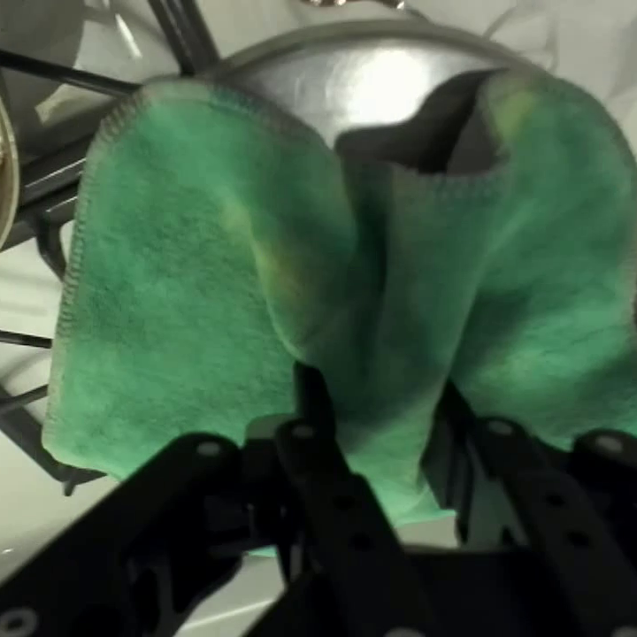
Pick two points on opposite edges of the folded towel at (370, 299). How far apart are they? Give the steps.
Actual size ≈ 13.6 cm
Endpoints: (61, 308), (634, 292)
Size in pixels = sqrt((634 - 61)^2 + (308 - 292)^2) = 573 px
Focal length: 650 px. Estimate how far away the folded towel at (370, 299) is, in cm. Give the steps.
Depth = focal length * actual size / size in pixels = 650 * 13.6 / 573 = 15.4 cm
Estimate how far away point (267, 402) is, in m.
0.164
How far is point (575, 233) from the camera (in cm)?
14.2
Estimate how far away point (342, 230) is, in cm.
13.8
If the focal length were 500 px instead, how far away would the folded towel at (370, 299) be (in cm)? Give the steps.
Depth = focal length * actual size / size in pixels = 500 * 13.6 / 573 = 11.9 cm
